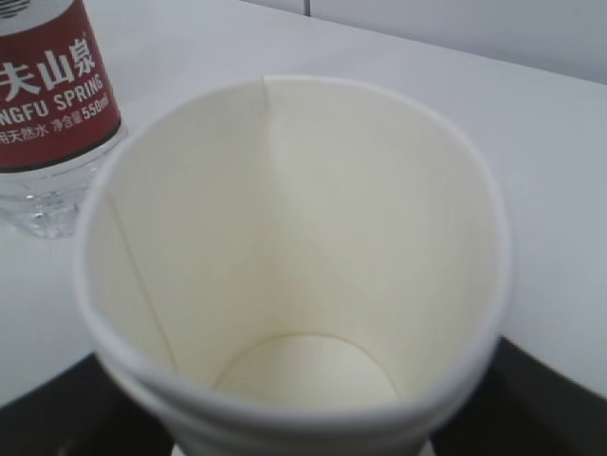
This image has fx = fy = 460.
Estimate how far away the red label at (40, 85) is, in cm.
16.4
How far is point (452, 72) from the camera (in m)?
0.31
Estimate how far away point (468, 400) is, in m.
0.08
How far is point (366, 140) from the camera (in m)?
0.09
